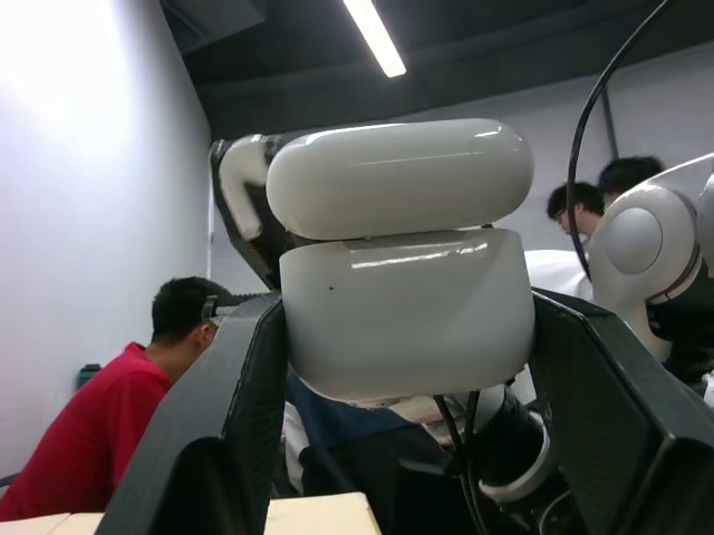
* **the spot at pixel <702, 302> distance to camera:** 25.3 cm
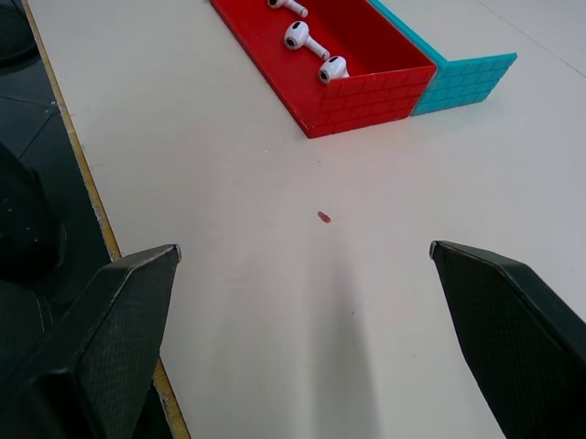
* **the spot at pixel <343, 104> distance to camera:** 22.0 cm
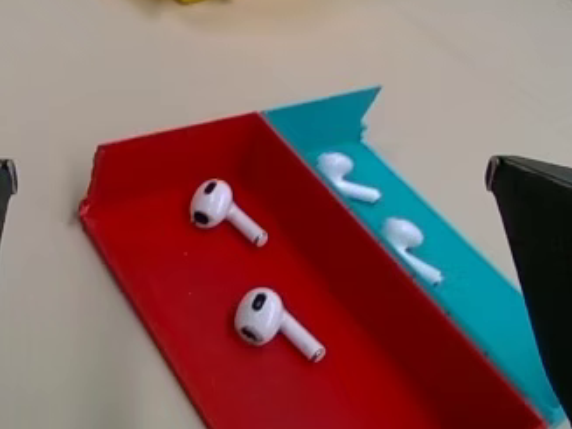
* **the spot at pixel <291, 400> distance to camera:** 24.2 cm
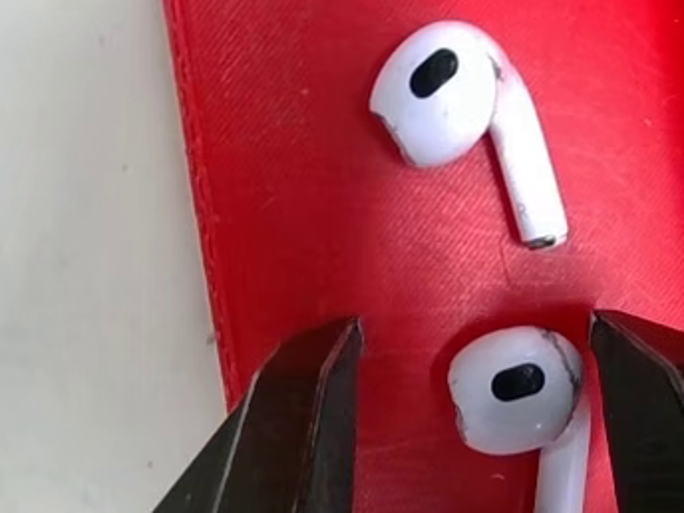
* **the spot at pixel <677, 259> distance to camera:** 10.8 cm
